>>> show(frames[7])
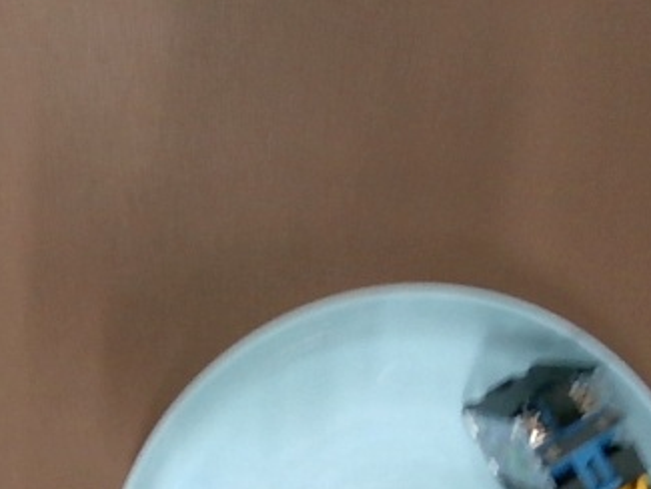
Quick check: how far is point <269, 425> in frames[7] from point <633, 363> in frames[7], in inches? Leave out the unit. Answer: 4.7
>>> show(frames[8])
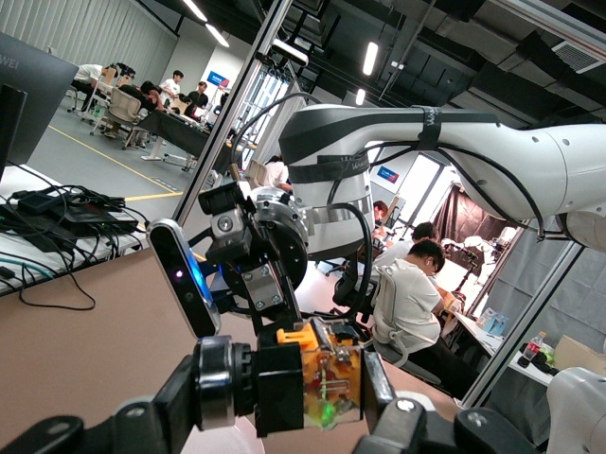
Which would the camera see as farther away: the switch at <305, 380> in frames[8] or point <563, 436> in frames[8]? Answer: point <563, 436> in frames[8]
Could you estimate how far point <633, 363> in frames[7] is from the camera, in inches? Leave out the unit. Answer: 10.3
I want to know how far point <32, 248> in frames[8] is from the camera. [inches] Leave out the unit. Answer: 33.0
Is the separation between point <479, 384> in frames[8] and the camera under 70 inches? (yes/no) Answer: yes
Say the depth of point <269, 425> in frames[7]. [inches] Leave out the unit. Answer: 9.2
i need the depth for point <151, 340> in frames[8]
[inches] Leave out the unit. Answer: 30.1
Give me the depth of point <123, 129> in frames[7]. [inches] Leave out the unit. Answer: 9.3
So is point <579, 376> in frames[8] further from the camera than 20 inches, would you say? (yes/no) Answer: yes
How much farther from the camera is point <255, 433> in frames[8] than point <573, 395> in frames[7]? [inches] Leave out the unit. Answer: 16.7
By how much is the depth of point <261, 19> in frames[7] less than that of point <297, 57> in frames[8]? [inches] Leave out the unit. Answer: 33.5
